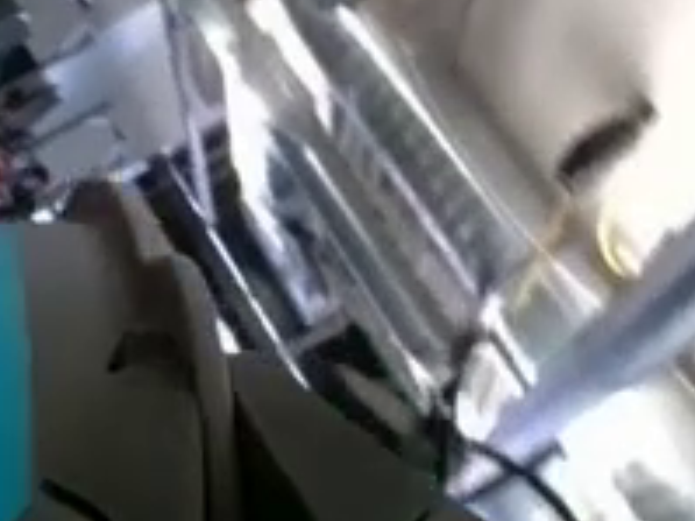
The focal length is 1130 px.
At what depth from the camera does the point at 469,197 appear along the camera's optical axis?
4468 mm

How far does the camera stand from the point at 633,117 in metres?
3.739

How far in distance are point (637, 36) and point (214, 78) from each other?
7.955 feet

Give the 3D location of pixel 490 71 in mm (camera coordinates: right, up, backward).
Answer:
(519, 717, -4454)

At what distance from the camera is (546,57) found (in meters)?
4.088

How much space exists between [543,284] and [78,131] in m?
2.271

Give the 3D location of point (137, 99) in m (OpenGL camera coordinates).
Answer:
(-1.014, 0.778, -5.395)

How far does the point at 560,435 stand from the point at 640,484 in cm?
52.5

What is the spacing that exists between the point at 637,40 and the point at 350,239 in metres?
1.958

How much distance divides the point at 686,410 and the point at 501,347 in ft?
2.289

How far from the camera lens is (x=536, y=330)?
4.442 metres

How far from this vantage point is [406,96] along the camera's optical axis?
4.540 meters

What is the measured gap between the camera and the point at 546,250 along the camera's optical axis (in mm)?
4187

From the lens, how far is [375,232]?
5.089 m

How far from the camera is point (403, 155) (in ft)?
15.472

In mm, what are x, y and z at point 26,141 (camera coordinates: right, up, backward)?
(-1482, 547, -5071)

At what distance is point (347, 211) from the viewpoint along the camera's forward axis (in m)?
5.156
